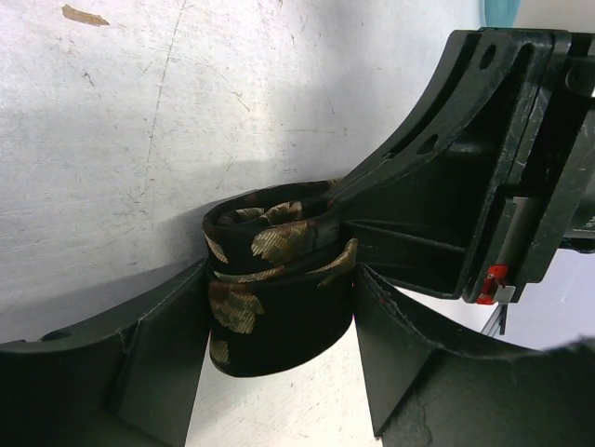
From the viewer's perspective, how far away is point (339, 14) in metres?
0.20

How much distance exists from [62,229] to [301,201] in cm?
8.9

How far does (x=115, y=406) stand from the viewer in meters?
0.07

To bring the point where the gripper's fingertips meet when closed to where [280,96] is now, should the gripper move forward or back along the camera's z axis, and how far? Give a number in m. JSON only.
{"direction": "forward", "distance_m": 0.024}

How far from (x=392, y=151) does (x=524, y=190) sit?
0.05m

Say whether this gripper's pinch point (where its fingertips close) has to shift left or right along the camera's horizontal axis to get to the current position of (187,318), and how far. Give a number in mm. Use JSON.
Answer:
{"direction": "left", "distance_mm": 28}

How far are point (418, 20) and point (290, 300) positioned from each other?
0.867ft

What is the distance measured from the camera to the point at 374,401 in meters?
0.10

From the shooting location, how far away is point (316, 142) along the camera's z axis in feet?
0.66

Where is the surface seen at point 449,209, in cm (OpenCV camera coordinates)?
(6.2, -0.7, 14.7)

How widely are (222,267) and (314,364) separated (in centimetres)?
12.9

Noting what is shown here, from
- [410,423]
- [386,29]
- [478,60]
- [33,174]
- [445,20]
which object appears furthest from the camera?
[445,20]

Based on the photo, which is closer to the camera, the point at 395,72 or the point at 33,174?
the point at 33,174

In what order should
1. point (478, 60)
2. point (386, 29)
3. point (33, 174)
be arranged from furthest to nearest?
1. point (386, 29)
2. point (478, 60)
3. point (33, 174)

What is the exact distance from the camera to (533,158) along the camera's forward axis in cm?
12.7

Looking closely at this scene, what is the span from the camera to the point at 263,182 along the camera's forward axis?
6.77 inches

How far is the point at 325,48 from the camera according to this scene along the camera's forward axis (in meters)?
0.20

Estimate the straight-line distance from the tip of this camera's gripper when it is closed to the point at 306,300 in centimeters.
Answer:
2.9

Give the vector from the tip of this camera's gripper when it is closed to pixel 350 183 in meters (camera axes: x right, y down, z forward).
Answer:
(0.029, -0.036, 0.007)

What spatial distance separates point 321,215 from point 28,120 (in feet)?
0.32

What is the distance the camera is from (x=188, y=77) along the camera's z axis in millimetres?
135

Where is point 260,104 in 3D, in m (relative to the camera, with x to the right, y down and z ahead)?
(-0.016, -0.055, 0.165)

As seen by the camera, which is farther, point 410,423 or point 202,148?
point 202,148

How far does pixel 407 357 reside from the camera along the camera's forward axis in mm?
74

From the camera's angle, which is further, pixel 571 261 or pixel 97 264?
pixel 571 261

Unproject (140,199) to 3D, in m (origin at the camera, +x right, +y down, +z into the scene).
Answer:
(-0.054, -0.010, 0.126)
